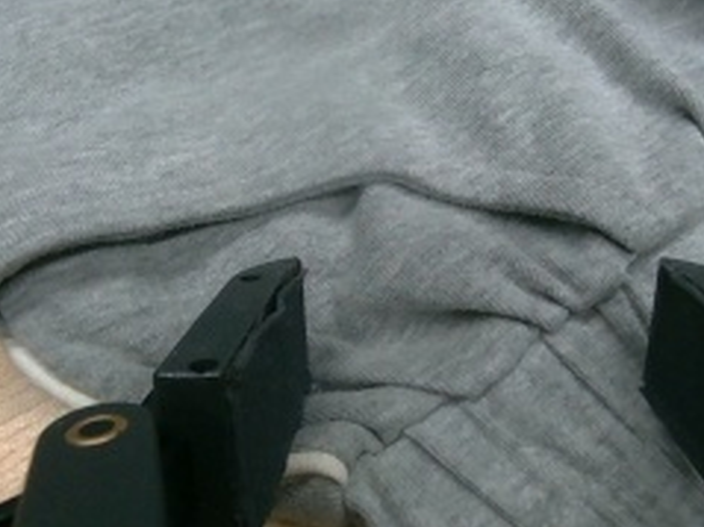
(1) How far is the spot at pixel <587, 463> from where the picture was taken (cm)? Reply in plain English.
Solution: The camera is separated from the spot at pixel <587, 463> by 8.4 centimeters.
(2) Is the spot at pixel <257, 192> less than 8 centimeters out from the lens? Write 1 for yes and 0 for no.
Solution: 0
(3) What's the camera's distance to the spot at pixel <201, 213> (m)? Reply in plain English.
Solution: The spot at pixel <201, 213> has a depth from the camera of 0.103 meters.
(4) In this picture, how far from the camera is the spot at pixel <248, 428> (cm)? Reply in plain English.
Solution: Along the camera's viewing axis, the spot at pixel <248, 428> is 7.3 centimeters out.
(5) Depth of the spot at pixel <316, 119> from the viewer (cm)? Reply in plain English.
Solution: From where the picture was taken, the spot at pixel <316, 119> is about 11.9 centimeters away.
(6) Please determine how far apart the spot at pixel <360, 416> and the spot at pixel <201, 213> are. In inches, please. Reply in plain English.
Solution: The 3D distance between the spot at pixel <360, 416> and the spot at pixel <201, 213> comes to 1.6 inches.
